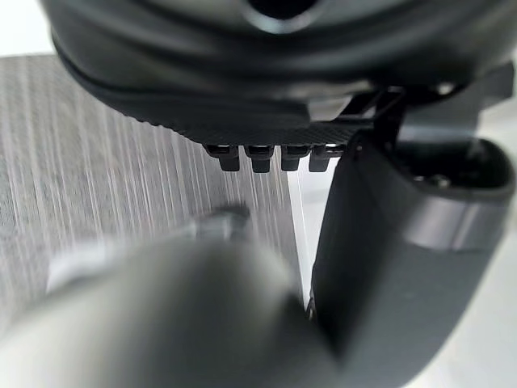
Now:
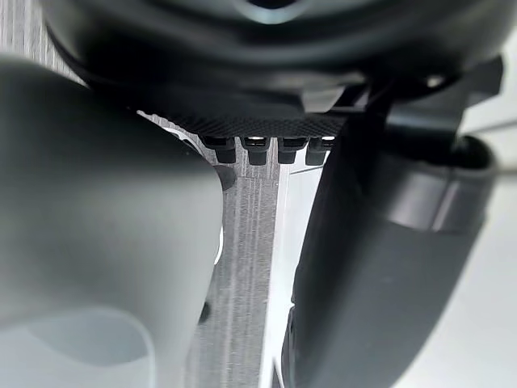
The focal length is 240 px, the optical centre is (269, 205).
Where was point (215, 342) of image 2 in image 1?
hidden
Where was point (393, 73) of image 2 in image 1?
on the gripper
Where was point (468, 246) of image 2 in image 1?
on the gripper
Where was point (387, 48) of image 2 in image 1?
on the gripper
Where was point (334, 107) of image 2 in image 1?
on the gripper
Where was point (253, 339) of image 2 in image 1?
hidden
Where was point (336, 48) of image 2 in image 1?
on the gripper
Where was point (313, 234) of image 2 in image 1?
on the gripper
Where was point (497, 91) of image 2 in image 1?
on the gripper
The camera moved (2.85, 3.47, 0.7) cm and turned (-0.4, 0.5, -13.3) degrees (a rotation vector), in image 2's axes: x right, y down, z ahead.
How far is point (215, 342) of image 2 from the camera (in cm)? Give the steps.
Same point in image 1: hidden, so can't triangulate
Depth by eye ≈ 65.3 cm
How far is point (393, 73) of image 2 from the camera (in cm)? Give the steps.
Same point in image 1: it moves with the camera, so can't triangulate
Depth by eye ≈ 4.9 cm
